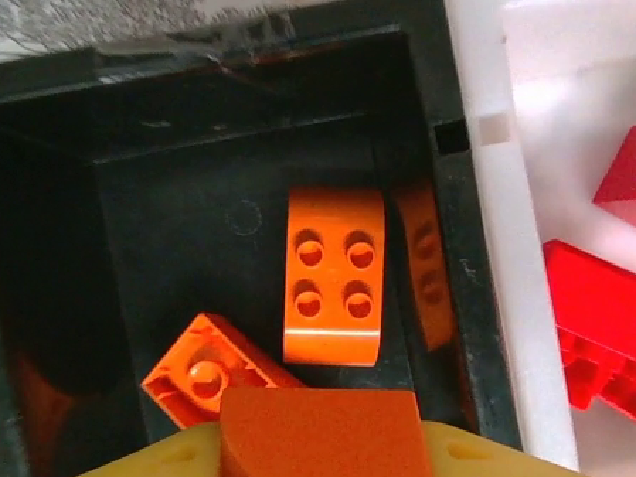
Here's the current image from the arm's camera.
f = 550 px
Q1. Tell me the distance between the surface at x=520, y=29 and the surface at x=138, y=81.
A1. 3.5 in.

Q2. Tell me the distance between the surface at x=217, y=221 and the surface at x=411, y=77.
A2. 3.8 in.

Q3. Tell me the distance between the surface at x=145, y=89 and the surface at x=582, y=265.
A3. 4.6 in.

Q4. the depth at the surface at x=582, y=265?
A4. 5.6 in.

